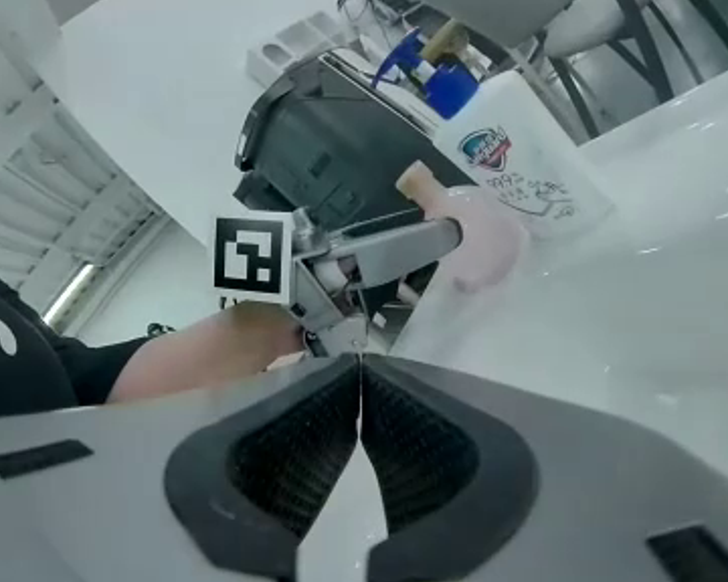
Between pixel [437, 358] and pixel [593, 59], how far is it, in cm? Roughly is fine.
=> Approx. 187 centimetres
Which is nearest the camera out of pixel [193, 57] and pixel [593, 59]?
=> Pixel [593, 59]
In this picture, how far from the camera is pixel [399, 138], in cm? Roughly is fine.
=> Approx. 104 centimetres
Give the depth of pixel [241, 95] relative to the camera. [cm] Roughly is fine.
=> Approx. 198 centimetres
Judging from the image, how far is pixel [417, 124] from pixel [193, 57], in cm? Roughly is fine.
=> Approx. 214 centimetres
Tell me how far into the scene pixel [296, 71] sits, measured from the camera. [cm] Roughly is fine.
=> Approx. 89 centimetres
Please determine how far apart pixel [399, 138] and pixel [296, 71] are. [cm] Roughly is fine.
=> Approx. 47 centimetres
